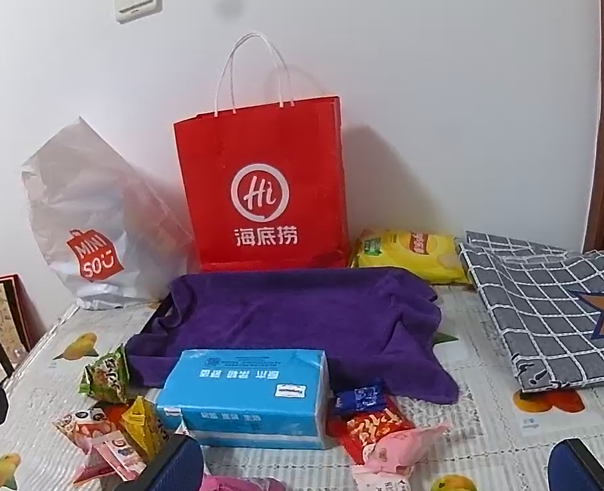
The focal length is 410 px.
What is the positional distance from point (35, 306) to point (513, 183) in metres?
1.092

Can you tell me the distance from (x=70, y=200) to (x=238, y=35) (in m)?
0.358

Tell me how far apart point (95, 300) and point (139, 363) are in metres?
0.264

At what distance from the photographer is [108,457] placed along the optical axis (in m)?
0.303

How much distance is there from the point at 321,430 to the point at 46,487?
0.307 metres

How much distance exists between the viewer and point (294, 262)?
1.978 feet

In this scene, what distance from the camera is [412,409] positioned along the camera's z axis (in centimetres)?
37.1

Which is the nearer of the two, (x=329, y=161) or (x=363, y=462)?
(x=363, y=462)

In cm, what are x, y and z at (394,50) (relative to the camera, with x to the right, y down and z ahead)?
(13.0, -31.4, 58.7)

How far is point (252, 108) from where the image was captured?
0.534 m

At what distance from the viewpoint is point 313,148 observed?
53.2 cm

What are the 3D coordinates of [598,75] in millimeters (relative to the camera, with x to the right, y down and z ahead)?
(482, -326, 532)

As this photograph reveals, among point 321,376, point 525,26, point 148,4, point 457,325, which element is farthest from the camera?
point 148,4

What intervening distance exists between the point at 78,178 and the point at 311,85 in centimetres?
37.8

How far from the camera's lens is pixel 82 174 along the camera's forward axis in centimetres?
53.0

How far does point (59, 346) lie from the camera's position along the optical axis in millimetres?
561

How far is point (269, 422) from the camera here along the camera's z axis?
0.327m

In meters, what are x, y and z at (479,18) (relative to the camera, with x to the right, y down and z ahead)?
(0.258, -0.379, 0.543)

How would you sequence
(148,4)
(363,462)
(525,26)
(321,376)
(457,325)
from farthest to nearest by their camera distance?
(148,4) > (525,26) > (457,325) > (321,376) > (363,462)

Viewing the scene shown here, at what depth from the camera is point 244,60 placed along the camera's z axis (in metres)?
0.624

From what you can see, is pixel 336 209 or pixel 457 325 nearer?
pixel 457 325

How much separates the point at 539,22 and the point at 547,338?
0.513 metres

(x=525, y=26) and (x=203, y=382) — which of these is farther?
(x=525, y=26)
